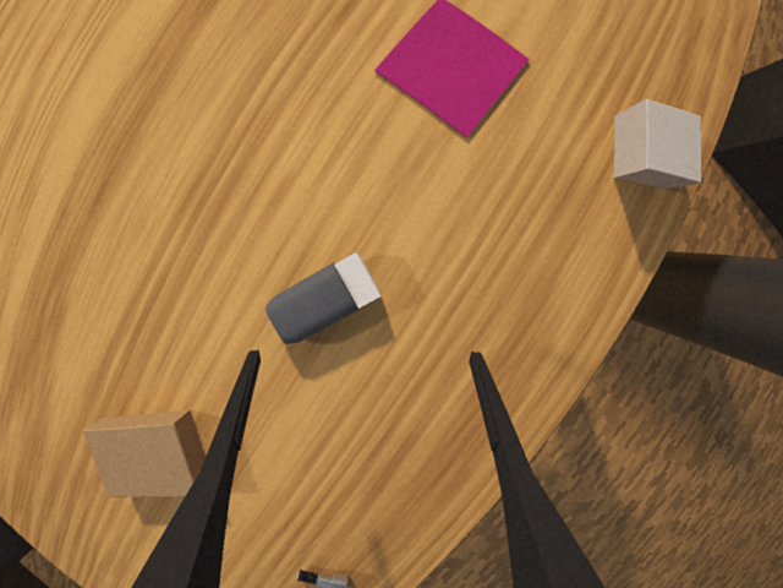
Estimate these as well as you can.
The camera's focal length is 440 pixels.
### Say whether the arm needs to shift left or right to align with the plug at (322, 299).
Left

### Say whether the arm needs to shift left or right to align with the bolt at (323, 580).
Left

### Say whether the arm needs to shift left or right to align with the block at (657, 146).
Right

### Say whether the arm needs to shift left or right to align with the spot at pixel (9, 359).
Left

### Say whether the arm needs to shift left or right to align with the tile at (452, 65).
Right

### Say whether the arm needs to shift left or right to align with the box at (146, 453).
Left

